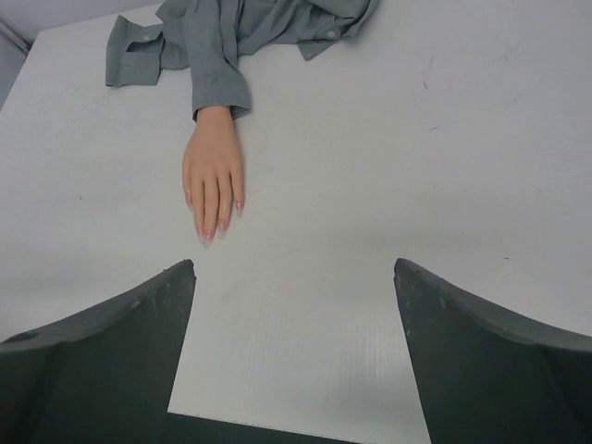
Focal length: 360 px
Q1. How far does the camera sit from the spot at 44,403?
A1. 6.2 cm.

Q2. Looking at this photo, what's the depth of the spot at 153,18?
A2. 68.6 cm.

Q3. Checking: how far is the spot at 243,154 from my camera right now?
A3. 49.9 cm.

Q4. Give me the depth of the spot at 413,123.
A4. 44.5 cm.

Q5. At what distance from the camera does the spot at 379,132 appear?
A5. 45.3 cm.

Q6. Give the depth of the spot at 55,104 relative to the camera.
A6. 67.0 cm.

